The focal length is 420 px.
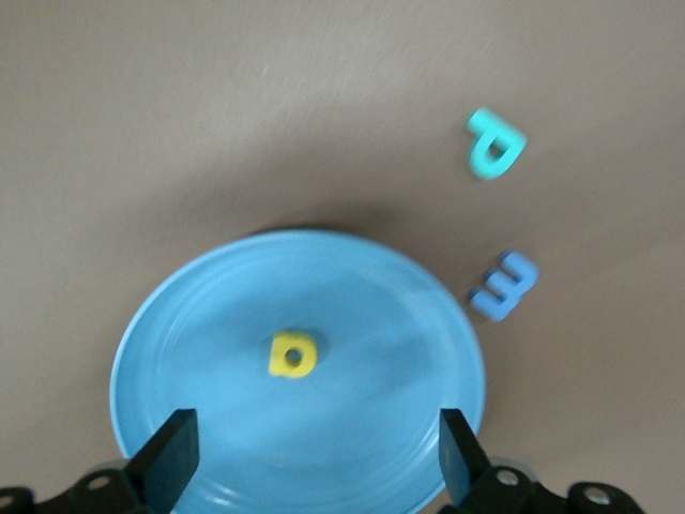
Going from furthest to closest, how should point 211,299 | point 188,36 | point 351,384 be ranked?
point 351,384 → point 211,299 → point 188,36

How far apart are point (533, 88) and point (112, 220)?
224 mm

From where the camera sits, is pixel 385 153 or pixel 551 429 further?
pixel 551 429

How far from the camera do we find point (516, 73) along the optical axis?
20.6 cm

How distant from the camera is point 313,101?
0.203 meters

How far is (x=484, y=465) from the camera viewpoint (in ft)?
0.376

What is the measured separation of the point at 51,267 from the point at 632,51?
0.317 meters

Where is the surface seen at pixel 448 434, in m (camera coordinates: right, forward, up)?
(0.033, 0.133, -0.056)

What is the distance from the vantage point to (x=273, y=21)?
0.630ft

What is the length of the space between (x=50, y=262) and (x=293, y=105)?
0.492 feet

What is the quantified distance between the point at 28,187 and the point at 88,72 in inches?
2.55

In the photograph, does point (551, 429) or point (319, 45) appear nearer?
point (319, 45)

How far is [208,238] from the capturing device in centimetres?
21.7

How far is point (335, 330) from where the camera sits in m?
0.232

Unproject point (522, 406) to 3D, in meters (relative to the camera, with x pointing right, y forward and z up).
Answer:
(0.112, 0.261, -0.092)

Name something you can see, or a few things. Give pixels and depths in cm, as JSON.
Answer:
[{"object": "blue plate", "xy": [204, 320], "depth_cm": 22.3}]

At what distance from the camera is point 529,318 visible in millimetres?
245

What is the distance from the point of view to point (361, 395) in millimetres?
243
